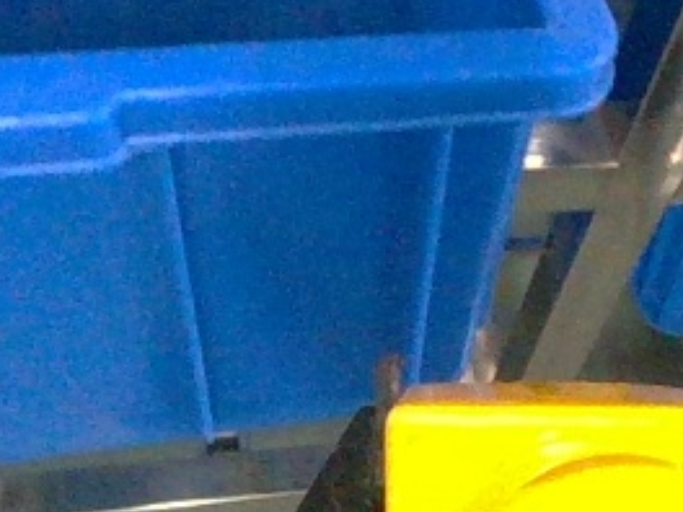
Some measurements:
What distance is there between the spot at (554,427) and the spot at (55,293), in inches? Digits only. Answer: 8.7
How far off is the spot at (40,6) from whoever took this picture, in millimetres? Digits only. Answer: 520
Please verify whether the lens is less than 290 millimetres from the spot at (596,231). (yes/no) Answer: No.
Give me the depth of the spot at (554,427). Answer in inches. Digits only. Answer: 2.8
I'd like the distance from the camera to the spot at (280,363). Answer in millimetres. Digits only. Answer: 321
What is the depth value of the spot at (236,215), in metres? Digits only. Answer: 0.261
